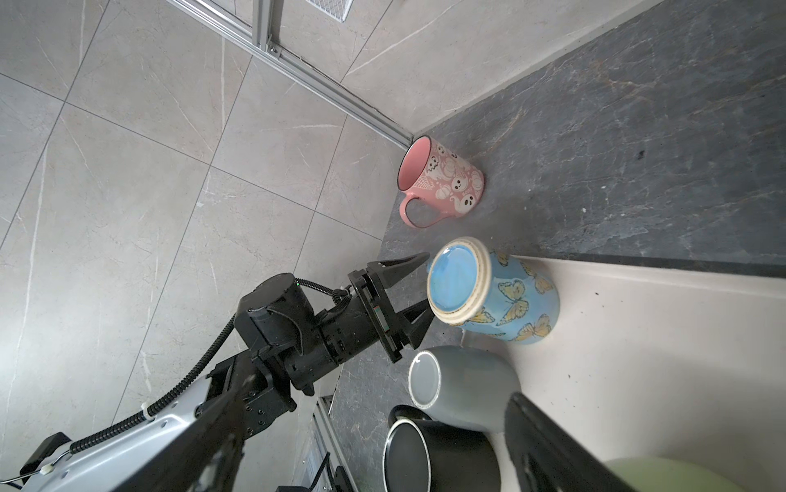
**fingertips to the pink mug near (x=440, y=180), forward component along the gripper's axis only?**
0.345 m from the fingertips.

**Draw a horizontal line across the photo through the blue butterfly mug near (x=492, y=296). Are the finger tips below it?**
Yes.

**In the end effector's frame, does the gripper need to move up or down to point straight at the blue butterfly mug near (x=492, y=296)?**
It's down in the gripper's frame.

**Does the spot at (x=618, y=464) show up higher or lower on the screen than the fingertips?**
The spot at (x=618, y=464) is lower in the image.

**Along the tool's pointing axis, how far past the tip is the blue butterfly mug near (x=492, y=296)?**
Roughly 0.145 m ahead of the tips.

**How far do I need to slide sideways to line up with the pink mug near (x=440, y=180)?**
0.101 m to the right, more or less.

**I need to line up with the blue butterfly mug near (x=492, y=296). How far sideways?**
Close to 0.111 m to the right.

